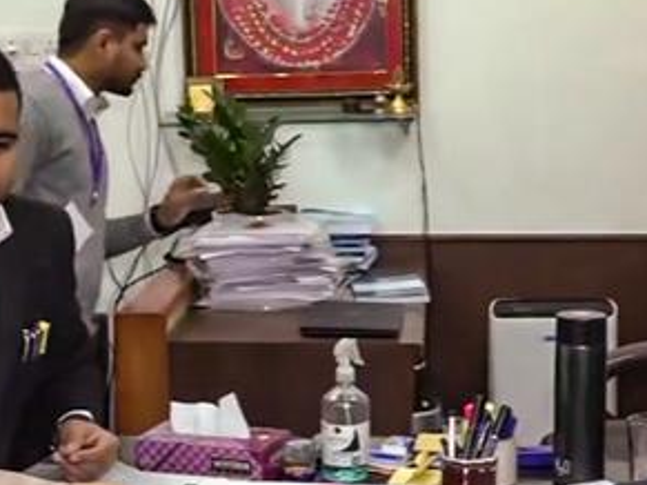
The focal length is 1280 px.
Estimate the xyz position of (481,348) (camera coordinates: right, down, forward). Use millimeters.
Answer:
(489, 328, 3956)

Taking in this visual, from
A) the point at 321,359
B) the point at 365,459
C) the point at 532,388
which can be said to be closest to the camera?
the point at 365,459

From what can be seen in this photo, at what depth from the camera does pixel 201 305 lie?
10.7ft

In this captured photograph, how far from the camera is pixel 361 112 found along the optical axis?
3804 millimetres

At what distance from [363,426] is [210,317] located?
1.37m

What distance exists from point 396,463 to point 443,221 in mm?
2051

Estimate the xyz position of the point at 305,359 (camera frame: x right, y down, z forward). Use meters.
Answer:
(-0.04, 0.26, 2.87)

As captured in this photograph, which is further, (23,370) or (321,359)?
(321,359)

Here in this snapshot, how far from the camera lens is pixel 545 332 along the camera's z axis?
3.49 metres

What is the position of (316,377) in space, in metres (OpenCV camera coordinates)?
(-0.02, 0.30, 2.87)

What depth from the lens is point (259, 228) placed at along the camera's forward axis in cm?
333

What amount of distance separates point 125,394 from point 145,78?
1.28m

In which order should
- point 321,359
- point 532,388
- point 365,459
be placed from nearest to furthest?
point 365,459 < point 321,359 < point 532,388

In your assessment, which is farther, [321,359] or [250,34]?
[250,34]

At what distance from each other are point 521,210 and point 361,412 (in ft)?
6.91

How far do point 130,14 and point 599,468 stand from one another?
1769mm

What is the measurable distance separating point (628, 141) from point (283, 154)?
1.01 metres

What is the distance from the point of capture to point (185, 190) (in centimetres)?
351

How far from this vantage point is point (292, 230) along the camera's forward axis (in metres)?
3.30

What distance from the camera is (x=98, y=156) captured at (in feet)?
10.3

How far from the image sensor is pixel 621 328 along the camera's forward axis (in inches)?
151

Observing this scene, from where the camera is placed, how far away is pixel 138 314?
114 inches

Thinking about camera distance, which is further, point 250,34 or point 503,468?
point 250,34
